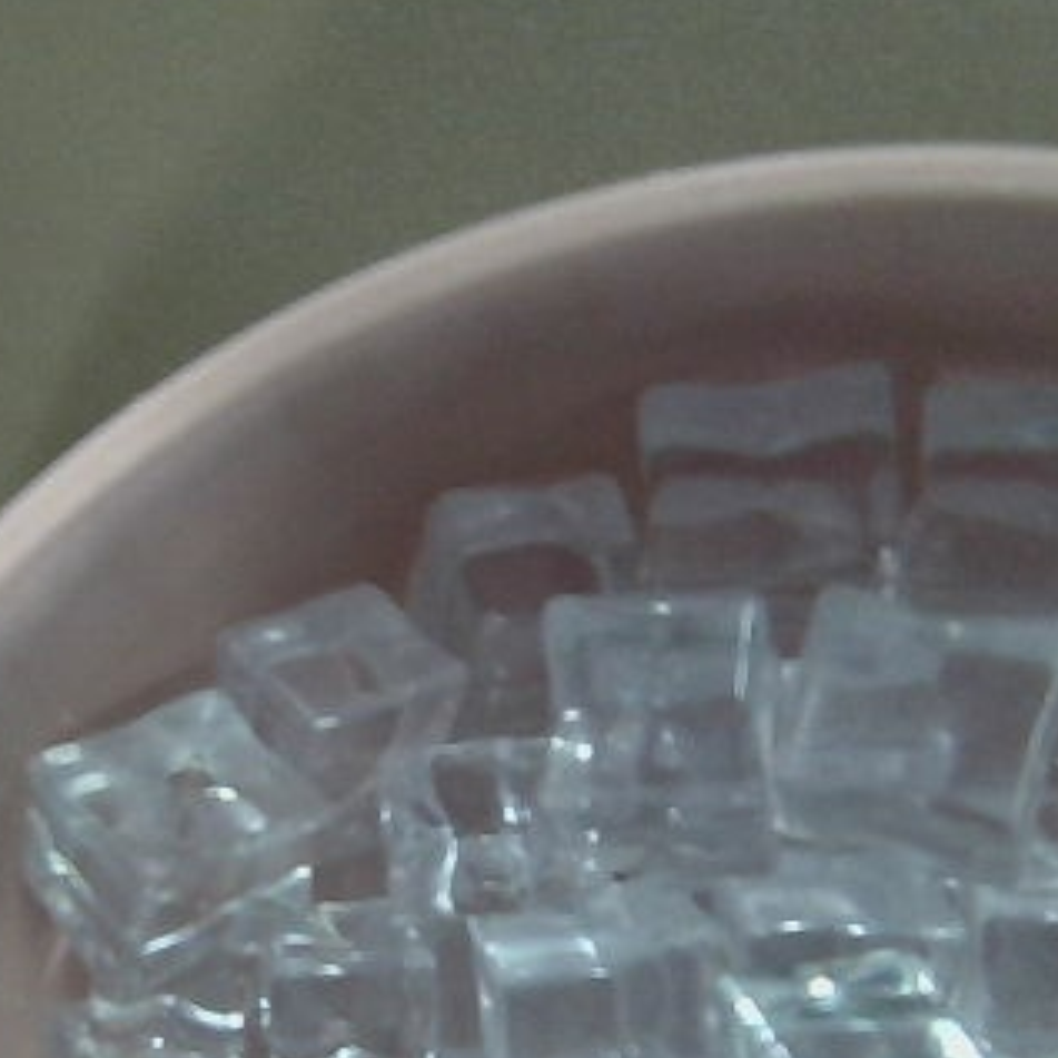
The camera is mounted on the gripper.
Operator: Is the ice at x=922, y=735 more than 0.06 meters wide, edge to edge? Write 1 for yes and 0 for no.
Robot: 0
Operator: What's the camera's distance to the ice at x=922, y=735? Use a full sentence.
Robot: From the lens, the ice at x=922, y=735 is about 0.148 meters away.
